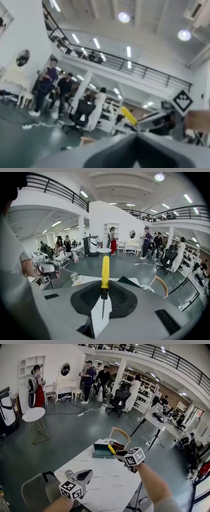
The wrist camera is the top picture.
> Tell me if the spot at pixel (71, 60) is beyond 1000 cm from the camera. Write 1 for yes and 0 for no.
0
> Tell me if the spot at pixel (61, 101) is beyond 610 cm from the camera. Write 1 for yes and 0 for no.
0
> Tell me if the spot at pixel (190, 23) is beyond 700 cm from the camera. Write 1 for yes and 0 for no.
0
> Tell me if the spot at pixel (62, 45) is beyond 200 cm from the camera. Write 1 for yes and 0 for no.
1
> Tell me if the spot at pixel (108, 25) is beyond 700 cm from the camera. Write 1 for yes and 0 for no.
0
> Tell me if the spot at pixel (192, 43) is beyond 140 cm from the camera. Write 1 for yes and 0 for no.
1
